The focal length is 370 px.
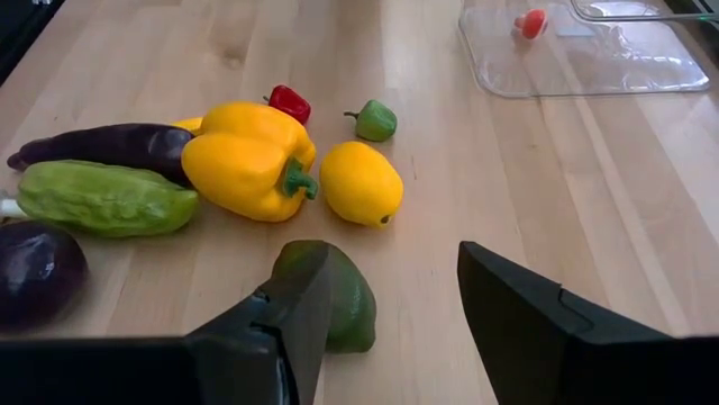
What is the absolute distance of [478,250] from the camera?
97 millimetres

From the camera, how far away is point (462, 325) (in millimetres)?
234

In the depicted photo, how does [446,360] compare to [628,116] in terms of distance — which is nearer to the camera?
[446,360]

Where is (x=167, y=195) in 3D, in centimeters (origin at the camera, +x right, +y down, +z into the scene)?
(-12.5, -0.6, 23.9)

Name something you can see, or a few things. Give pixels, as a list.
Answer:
- avocado [336,295]

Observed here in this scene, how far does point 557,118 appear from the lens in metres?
0.33

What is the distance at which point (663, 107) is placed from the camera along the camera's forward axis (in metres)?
0.34

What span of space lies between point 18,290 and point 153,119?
0.603 ft

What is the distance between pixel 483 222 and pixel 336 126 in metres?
0.15

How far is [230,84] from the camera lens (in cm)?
35.3

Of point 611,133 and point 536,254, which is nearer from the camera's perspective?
point 536,254

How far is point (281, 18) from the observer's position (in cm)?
41.0

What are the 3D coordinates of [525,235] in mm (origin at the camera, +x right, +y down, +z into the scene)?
(124, 23, 267)

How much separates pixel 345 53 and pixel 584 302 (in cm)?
36.0

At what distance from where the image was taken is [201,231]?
27.0 cm

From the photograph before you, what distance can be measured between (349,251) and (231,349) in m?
0.22

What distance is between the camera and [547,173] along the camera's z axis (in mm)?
296

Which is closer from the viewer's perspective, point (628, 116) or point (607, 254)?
point (607, 254)
